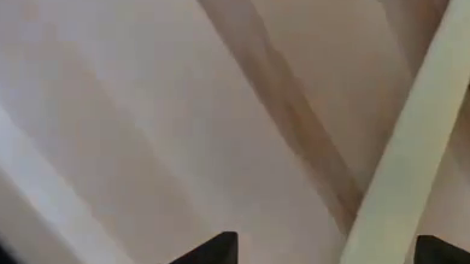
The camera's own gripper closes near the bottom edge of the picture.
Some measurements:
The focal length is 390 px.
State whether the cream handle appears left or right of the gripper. right
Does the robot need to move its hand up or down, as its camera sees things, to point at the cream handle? up
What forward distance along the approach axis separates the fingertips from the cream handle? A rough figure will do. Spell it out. six millimetres
